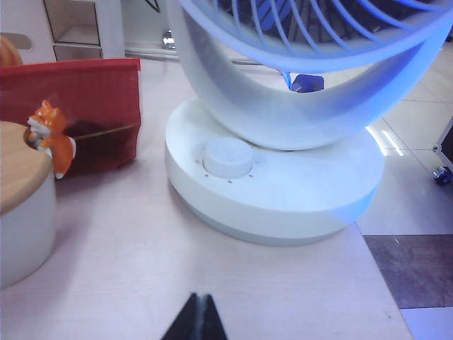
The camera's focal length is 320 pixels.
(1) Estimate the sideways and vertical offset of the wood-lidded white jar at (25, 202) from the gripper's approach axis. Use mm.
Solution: 109 millimetres to the left; 25 millimetres down.
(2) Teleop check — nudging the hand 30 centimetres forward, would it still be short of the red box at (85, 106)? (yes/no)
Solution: No.
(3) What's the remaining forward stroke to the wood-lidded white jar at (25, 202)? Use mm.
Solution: About 85 millimetres.
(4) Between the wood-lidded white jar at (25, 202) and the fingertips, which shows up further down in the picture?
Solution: The fingertips.
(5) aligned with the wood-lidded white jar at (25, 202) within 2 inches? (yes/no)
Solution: No.
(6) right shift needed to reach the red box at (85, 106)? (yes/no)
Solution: No.
